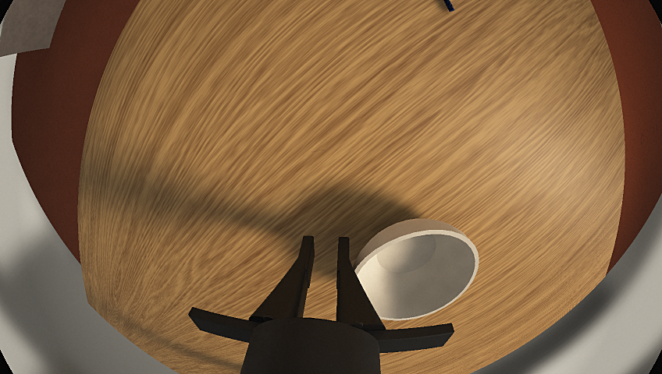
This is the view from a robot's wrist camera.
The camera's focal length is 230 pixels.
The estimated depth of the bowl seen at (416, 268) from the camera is 17 cm.
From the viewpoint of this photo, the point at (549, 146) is 12 cm away.
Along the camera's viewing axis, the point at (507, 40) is 10 cm out.
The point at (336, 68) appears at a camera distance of 12 cm.
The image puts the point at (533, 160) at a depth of 13 cm.
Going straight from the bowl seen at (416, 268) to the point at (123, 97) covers 29 cm.
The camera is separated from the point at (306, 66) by 12 cm.
